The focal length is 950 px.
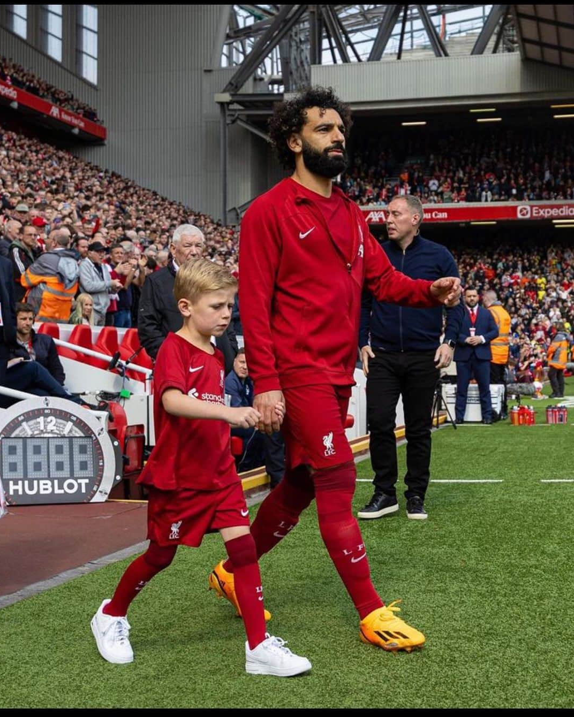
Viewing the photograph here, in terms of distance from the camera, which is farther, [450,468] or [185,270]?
[450,468]

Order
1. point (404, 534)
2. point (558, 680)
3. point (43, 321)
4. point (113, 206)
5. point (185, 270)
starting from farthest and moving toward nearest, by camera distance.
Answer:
point (113, 206)
point (43, 321)
point (404, 534)
point (185, 270)
point (558, 680)

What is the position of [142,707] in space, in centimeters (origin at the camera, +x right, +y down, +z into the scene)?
(-43, 104, 284)

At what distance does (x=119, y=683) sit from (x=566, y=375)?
95.8ft

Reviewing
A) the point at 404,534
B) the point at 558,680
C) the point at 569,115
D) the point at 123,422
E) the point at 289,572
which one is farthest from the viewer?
the point at 569,115

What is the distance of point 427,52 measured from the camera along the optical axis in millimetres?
55175

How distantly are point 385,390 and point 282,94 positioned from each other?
110ft

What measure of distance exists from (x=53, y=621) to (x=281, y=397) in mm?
1361

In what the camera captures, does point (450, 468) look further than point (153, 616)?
Yes

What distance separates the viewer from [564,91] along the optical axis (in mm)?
35267

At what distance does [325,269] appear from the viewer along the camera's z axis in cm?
364

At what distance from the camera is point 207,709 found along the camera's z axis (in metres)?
2.81

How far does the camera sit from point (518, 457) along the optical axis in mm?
9471

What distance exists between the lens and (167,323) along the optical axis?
245 inches

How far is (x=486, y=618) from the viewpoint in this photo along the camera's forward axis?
12.2ft

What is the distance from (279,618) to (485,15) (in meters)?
54.7

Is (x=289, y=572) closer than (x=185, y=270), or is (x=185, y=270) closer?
(x=185, y=270)

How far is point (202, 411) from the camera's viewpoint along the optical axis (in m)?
3.17

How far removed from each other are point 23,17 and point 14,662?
39.5 metres

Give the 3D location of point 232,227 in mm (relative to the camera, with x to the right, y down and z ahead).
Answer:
(-2308, -5584, 40438)

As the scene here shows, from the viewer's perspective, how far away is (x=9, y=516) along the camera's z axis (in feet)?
20.9

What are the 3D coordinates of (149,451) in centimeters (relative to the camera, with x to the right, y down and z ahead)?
(-115, 78, 795)

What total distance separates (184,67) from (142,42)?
7.69ft
